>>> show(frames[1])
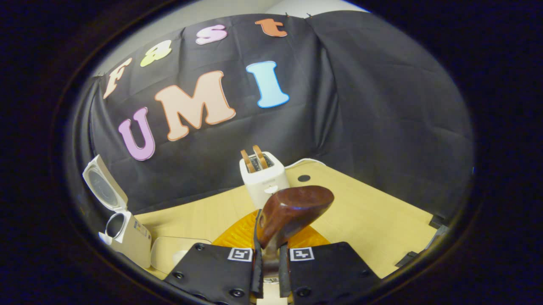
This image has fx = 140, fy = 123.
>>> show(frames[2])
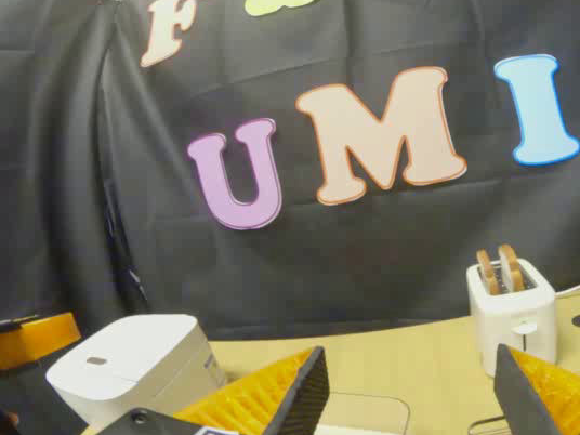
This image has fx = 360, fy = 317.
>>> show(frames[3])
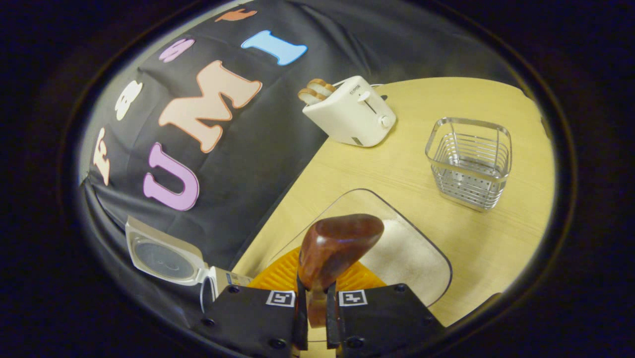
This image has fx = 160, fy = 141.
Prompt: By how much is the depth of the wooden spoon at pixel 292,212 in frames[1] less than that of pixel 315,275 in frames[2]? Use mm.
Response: 817 millimeters

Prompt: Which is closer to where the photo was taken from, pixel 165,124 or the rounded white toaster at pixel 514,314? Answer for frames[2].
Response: the rounded white toaster at pixel 514,314

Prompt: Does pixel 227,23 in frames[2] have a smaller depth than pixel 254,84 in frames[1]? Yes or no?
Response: no

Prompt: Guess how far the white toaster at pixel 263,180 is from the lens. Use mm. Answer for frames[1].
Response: 341 millimeters

